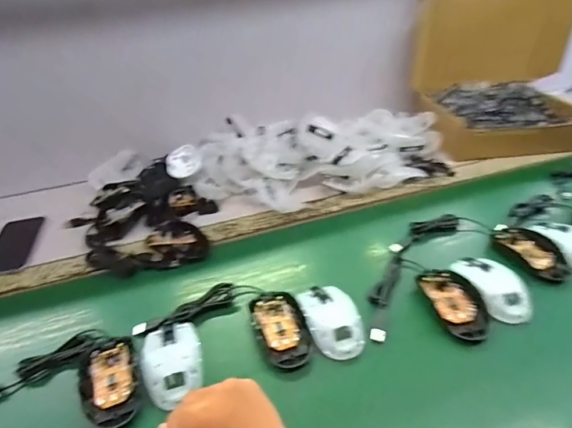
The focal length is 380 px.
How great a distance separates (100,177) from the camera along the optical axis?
73.2 cm

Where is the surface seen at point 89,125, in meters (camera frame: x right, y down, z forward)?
(-0.343, -0.154, 0.639)

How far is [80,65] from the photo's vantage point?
0.542 m

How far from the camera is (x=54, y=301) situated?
49.6 centimetres

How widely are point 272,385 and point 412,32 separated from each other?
82.3 centimetres

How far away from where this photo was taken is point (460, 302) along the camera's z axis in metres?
0.476

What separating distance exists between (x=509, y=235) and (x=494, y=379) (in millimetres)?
224

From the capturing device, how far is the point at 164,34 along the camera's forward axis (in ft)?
2.335

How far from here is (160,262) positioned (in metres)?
0.550

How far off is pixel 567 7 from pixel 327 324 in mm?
878

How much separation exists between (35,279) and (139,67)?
411 millimetres

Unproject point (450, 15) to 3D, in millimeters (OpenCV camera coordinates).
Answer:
(362, -438, 869)

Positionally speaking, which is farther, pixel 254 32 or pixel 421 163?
pixel 254 32

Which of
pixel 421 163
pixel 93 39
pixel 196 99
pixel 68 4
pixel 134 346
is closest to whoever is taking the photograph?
pixel 134 346

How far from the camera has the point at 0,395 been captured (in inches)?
15.19

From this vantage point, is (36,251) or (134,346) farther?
(36,251)

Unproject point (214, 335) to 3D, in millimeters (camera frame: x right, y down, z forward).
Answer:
(-86, 145, 448)

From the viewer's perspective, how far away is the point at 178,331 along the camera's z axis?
0.431 meters

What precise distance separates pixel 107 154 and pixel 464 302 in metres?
0.667

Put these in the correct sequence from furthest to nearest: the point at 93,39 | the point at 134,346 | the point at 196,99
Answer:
the point at 196,99 > the point at 93,39 > the point at 134,346

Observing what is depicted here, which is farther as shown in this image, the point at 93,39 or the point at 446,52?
the point at 446,52

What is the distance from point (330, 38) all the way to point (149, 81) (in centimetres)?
52.3

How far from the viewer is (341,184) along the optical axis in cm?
68.7
